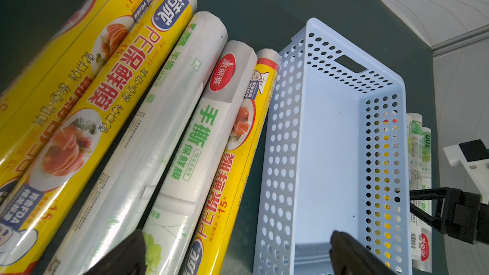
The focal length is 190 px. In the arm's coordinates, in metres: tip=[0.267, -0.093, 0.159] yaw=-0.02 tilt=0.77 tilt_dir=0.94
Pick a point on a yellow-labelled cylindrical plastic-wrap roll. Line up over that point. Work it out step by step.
Yellow-labelled cylindrical plastic-wrap roll: at (64, 155)
Going straight down, the gripper lands at: (188, 203)
Offset right in the picture ≈ -0.098 m
Offset up in the picture ≈ 0.042 m
Picture right, in the arm's axes = (cos(yaw), sin(yaw)) = (cos(-0.02), sin(-0.02)) = (1.000, -0.020)
Picture up, in the arm's axes = (-sin(yaw), cos(yaw)) = (0.020, 1.000)
Move = offset right × picture right + offset up × picture up = -0.098 × (1.000, -0.020) + 0.042 × (0.020, 1.000) = (-0.097, 0.044) m
Goal = tip + move = (0.267, -0.093) + (-0.097, 0.044) = (0.170, -0.049) m
Length of the move = √((-0.097)² + 0.044²) = 0.107 m
Lined up to begin with (within 0.02 m)? 0.107 ≥ 0.02, so no
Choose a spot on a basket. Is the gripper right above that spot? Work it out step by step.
Basket: at (335, 181)
Going straight down, the gripper lands at: (188, 203)
Offset right in the picture ≈ 0.284 m
Offset up in the picture ≈ 0.002 m
Picture right, in the arm's axes = (cos(yaw), sin(yaw)) = (cos(-0.02), sin(-0.02)) = (1.000, -0.020)
Picture up, in the arm's axes = (-sin(yaw), cos(yaw)) = (0.020, 1.000)
Move = offset right × picture right + offset up × picture up = 0.284 × (1.000, -0.020) + 0.002 × (0.020, 1.000) = (0.284, -0.004) m
Goal = tip + move = (0.267, -0.093) + (0.284, -0.004) = (0.551, -0.097) m
Length of the move = √(0.284² + (-0.004)²) = 0.284 m
Lined up (within 0.02 m)? 0.284 ≥ 0.02, so no
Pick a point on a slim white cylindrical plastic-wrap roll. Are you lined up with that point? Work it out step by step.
Slim white cylindrical plastic-wrap roll: at (115, 204)
Going straight down, the gripper lands at: (188, 203)
Offset right in the picture ≈ -0.060 m
Offset up in the picture ≈ 0.005 m
Picture right, in the arm's axes = (cos(yaw), sin(yaw)) = (cos(-0.02), sin(-0.02)) = (1.000, -0.020)
Picture up, in the arm's axes = (-sin(yaw), cos(yaw)) = (0.020, 1.000)
Move = offset right × picture right + offset up × picture up = -0.060 × (1.000, -0.020) + 0.005 × (0.020, 1.000) = (-0.060, 0.006) m
Goal = tip + move = (0.267, -0.093) + (-0.060, 0.006) = (0.207, -0.087) m
Length of the move = √((-0.060)² + 0.006²) = 0.060 m
Lined up (within 0.02 m)? 0.060 ≥ 0.02, so no
